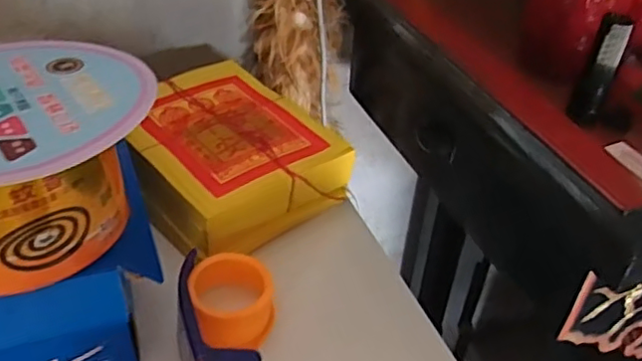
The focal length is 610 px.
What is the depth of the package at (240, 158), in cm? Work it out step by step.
Edge pixels: (133, 158), (354, 158)
Physical size ≈ 23.4 cm
Size in pixels = 354 - 133 = 221 px
Depth = focal length * physical size / size in pixels = 610 * 23.4 / 221 = 64.6 cm
